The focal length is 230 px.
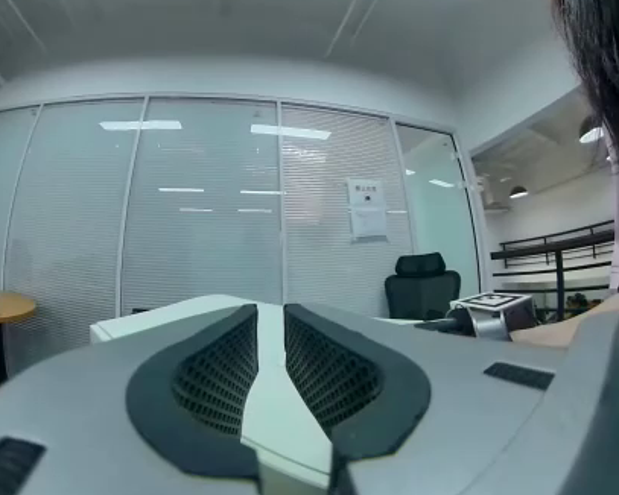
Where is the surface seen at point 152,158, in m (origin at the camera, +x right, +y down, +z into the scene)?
(-1.059, -0.574, 1.243)

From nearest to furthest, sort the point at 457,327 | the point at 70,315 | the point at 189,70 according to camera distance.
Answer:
the point at 457,327 → the point at 70,315 → the point at 189,70

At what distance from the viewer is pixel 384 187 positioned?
1806 mm

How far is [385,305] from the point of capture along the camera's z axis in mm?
1749

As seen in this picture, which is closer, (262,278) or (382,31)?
(262,278)

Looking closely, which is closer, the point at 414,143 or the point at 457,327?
the point at 457,327

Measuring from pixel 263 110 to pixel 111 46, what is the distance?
1637 millimetres

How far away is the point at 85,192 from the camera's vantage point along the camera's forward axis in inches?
42.22

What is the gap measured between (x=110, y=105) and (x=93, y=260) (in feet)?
3.950

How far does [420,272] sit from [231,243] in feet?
4.270

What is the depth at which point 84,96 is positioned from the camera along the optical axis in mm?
1005

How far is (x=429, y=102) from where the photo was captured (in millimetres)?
2102

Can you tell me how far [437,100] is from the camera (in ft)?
7.050

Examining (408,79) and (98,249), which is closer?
(98,249)

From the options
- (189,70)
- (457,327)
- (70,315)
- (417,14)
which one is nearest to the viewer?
(457,327)

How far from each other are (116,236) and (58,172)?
72.0 cm

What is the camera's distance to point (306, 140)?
1.613 metres

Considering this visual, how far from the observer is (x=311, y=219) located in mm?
1590

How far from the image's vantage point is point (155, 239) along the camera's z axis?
124.8 centimetres

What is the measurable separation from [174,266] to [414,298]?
1.569 meters

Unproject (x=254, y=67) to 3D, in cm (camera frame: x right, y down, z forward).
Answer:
(-41.4, -149.8, 149.8)

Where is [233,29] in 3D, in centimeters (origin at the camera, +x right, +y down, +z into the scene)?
(-62.6, -197.7, 141.5)

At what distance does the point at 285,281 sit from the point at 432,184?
1634 millimetres
